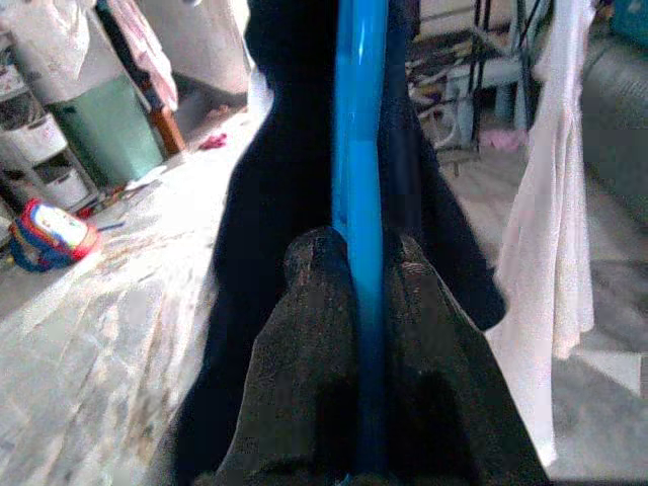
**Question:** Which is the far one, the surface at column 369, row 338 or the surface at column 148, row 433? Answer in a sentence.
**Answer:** Of the surface at column 369, row 338 and the surface at column 148, row 433, the one sitting further away is the surface at column 148, row 433.

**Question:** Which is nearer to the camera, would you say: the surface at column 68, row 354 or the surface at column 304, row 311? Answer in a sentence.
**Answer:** Of the two, the surface at column 68, row 354 and the surface at column 304, row 311, the one nearest the camera is the surface at column 304, row 311.

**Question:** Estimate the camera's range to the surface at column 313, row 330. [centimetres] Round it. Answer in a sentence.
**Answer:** From the lens, the surface at column 313, row 330 is about 6 cm away.

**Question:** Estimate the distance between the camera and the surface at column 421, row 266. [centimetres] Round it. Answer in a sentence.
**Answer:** The camera depth at the surface at column 421, row 266 is 7 cm.

